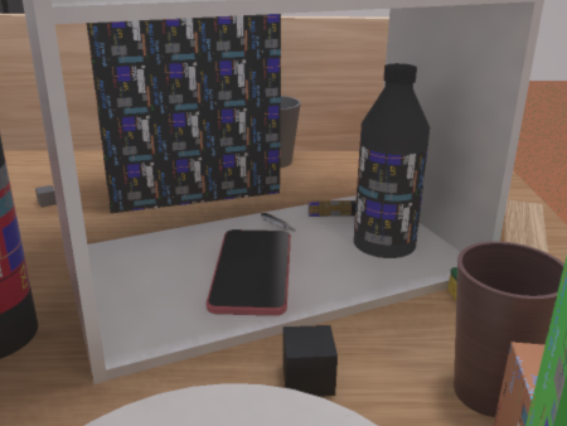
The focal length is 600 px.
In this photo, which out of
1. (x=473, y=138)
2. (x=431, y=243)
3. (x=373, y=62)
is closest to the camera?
(x=473, y=138)

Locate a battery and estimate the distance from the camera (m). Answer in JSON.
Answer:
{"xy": [332, 208], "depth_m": 0.677}

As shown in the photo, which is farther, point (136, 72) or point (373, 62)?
point (373, 62)

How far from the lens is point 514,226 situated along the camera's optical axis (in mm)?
644

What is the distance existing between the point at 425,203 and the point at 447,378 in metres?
0.244

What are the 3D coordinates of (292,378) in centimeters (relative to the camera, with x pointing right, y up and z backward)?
(0.7, -11.9, -43.1)

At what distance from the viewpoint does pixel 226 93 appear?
2.269 feet

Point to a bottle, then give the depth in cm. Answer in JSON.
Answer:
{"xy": [391, 168], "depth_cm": 56.1}

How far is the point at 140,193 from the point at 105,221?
5.2 cm

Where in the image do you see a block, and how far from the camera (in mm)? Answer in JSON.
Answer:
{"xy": [310, 359], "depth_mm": 425}

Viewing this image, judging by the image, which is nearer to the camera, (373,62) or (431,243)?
(431,243)

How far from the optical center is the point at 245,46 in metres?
0.675

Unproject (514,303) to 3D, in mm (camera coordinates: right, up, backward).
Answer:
(143, -56, -370)

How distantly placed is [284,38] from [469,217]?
19.08 inches

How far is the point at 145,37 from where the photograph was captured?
2.094 feet

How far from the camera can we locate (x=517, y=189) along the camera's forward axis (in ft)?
2.582

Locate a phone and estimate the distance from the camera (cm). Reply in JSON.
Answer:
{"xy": [251, 274], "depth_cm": 55.8}

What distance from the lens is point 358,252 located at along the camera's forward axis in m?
0.613

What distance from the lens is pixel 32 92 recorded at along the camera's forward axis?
3.191ft

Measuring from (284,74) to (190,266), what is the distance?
1.579ft

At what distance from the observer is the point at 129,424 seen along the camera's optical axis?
1.280ft
